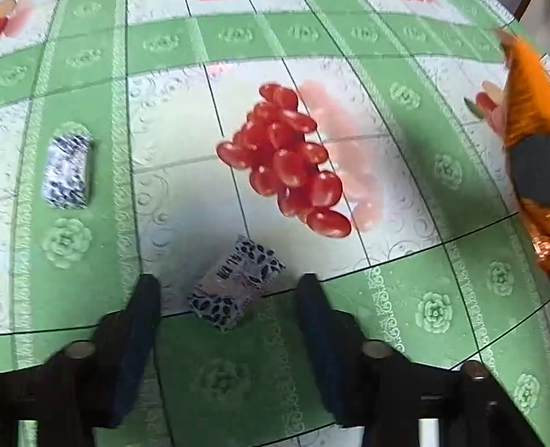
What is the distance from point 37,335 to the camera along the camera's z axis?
0.370 feet

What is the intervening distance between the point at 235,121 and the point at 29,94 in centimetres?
12.8

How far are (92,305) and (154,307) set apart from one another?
0.134ft

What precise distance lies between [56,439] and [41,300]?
92 mm

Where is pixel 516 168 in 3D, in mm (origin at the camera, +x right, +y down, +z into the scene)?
(68, -13, 81)

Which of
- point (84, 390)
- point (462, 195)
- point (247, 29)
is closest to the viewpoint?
point (84, 390)

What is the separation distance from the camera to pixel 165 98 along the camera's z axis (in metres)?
0.173

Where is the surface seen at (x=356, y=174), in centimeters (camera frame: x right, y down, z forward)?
(4.1, -2.4, 17.1)

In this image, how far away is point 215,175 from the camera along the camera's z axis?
157 millimetres

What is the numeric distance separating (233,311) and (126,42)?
0.180 m

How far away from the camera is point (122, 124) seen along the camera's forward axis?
6.35 inches

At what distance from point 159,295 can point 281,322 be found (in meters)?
0.050

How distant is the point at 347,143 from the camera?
17.9 centimetres

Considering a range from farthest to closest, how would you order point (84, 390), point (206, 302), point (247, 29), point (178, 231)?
point (247, 29), point (178, 231), point (206, 302), point (84, 390)

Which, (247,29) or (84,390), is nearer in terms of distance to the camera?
(84,390)

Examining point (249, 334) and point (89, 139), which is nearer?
point (249, 334)

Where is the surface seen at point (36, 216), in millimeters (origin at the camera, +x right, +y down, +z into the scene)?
(-108, -1, 133)

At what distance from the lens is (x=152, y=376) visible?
118 mm

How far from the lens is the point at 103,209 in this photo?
141mm

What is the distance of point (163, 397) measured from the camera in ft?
0.377

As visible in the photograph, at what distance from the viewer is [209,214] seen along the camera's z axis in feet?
0.488

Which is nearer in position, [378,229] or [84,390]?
[84,390]

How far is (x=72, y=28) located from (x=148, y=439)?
254mm
